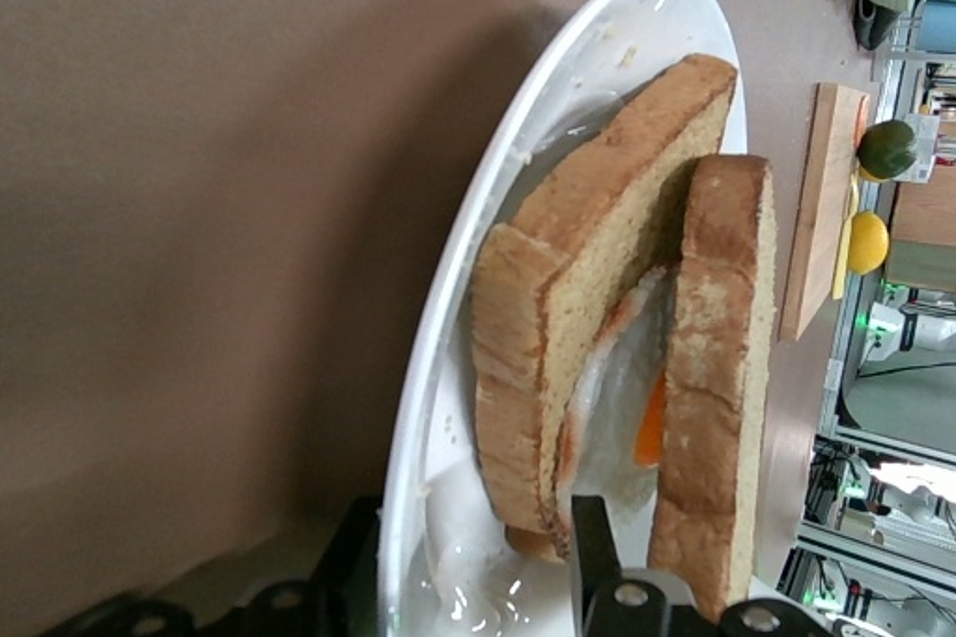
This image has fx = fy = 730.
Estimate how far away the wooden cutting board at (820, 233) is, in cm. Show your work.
Actual size ≈ 23.6 cm
Edges: (806, 327), (844, 87)
Size in pixels = √((844 - 806)² + (327 - 87)²) = 243 px
Depth = focal length × actual size / size in pixels = 730 × 23.6 / 243 = 70.9 cm
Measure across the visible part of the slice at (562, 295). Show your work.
Actual size ≈ 10.8 cm
Edges: (488, 490), (640, 92)
Size in pixels = √((640 - 488)² + (490 - 92)²) = 426 px
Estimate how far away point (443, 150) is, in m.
0.17
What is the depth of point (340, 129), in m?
0.14
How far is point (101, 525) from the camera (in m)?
0.11
